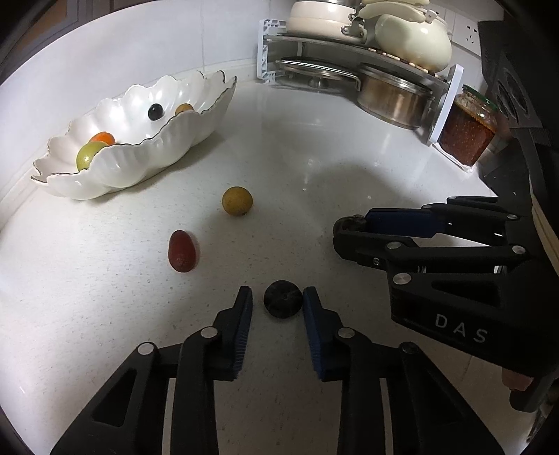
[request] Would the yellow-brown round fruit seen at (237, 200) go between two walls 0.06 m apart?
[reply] yes
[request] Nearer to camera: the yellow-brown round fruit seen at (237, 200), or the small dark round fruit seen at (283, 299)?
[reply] the small dark round fruit
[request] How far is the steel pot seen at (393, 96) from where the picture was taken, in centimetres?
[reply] 27.7 cm
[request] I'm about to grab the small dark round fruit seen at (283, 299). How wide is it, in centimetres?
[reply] 2.3 cm
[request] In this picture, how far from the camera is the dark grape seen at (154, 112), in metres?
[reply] 0.258 m
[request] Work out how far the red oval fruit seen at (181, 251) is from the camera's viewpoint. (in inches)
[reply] 5.2 in
